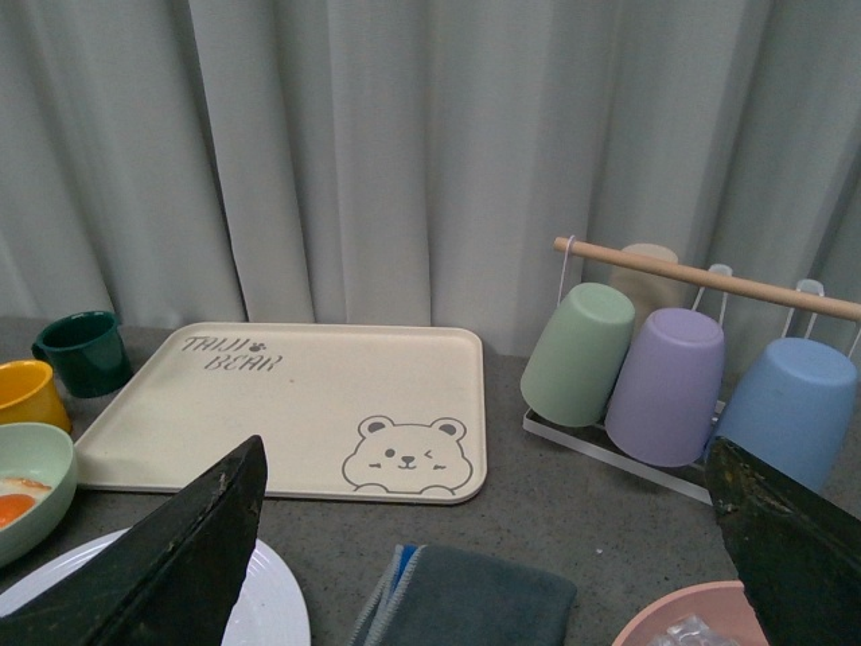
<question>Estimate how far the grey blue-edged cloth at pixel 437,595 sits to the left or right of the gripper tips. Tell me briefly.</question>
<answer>Close to 4 mm to the left.</answer>
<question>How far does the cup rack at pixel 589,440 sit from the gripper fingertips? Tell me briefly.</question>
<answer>Estimated at 418 mm.</answer>
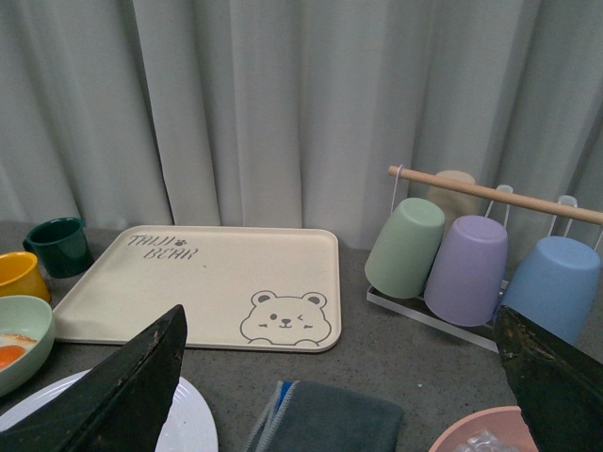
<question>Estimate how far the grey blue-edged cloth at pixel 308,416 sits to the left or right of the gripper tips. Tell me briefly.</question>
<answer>Close to 2 mm to the left.</answer>
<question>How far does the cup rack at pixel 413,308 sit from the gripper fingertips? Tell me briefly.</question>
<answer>Estimated at 418 mm.</answer>
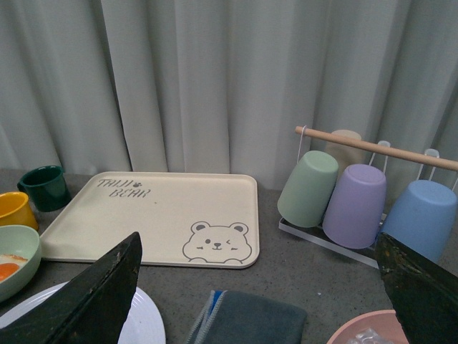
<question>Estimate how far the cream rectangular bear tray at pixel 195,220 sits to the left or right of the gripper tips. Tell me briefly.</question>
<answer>Close to 74 mm to the left.</answer>
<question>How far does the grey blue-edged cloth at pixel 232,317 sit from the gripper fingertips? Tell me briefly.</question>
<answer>Estimated at 301 mm.</answer>
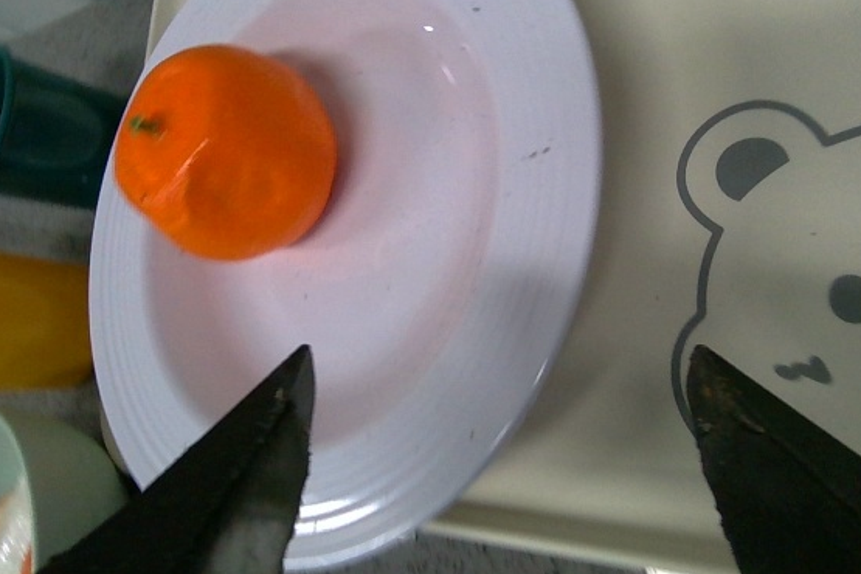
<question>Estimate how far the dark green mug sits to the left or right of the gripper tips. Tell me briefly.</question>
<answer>Close to 190 mm to the left.</answer>
